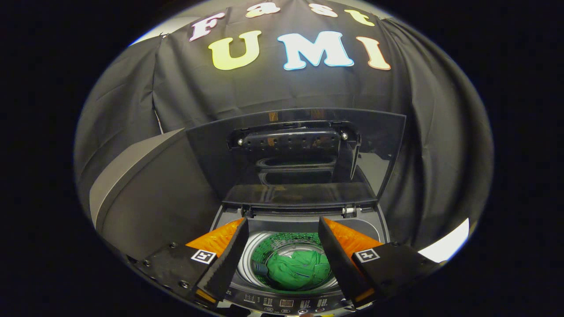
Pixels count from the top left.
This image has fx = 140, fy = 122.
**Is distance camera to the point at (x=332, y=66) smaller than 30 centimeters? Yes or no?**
No.

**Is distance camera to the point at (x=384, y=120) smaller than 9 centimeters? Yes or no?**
No.

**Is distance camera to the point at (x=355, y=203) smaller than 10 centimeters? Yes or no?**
No.

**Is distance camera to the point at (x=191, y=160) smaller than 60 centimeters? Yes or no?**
Yes.

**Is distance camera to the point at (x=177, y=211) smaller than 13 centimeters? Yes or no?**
No.

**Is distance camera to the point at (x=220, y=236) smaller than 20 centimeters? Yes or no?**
Yes.

